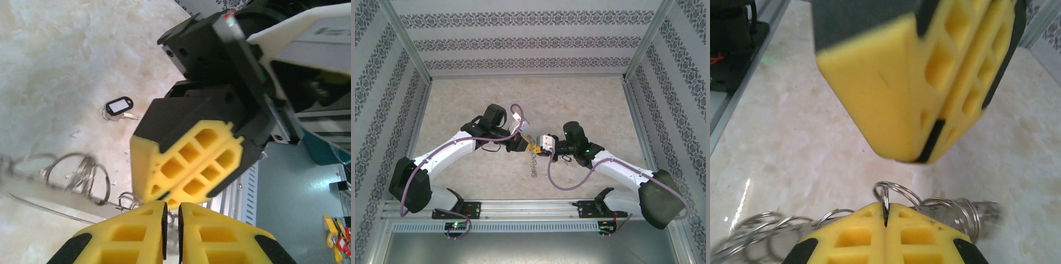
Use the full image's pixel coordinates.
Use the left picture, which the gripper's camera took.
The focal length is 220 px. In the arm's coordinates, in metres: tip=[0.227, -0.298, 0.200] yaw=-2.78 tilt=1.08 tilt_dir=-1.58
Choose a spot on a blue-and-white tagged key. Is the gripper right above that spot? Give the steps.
Blue-and-white tagged key: pixel (119, 106)
Going straight down, the gripper lands at: (75, 236)
Error right in the picture ≈ 0.022 m
Error up in the picture ≈ 0.176 m
Picture right, in the arm's axes = (cos(yaw), sin(yaw)) = (cos(-2.78), sin(-2.78)) = (-0.935, -0.354)
Picture up, in the arm's axes = (-sin(yaw), cos(yaw)) = (0.354, -0.935)
Move = error right × picture right + error up × picture up = 0.022 × (-0.935, -0.354) + 0.176 × (0.354, -0.935) = (0.042, -0.172) m
Goal = tip + move = (0.227, -0.298) + (0.042, -0.172) = (0.269, -0.470) m
Length of the move = √(0.042² + (-0.172)²) = 0.177 m
Lined up (within 0.02 m)? 0.177 ≥ 0.02, so no
